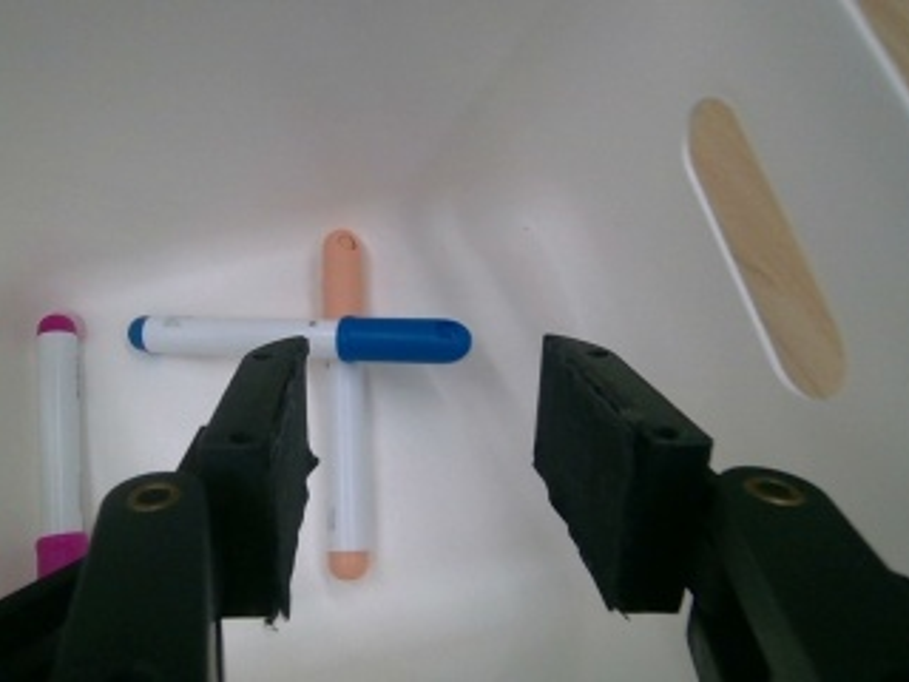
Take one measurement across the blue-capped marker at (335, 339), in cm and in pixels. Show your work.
Actual span ≈ 13.3 cm
Edges: (129, 337), (469, 341)
Span in pixels = √((469 - 129)² + (341 - 337)²) = 340 px
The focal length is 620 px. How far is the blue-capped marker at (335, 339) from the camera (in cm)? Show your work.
Distance = focal length × actual span / span in pixels = 620 × 13.3 / 340 = 24.3 cm
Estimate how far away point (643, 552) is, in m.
0.073
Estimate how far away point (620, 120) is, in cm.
19.7
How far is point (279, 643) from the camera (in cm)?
22.1
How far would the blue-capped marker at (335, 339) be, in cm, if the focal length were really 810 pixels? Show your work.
Distance = focal length × actual span / span in pixels = 810 × 13.3 / 340 = 31.7 cm
